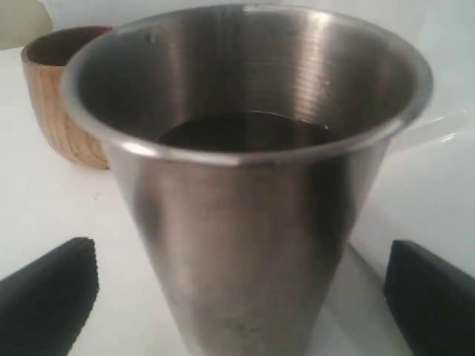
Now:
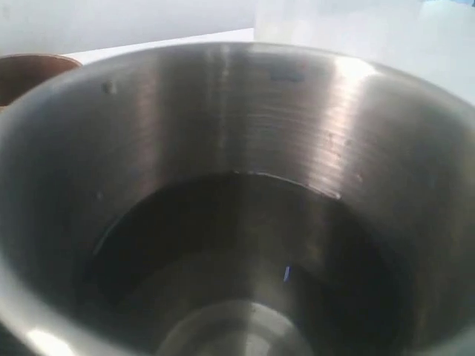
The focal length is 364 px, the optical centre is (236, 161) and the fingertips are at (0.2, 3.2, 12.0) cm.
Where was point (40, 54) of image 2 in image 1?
[97, 26]
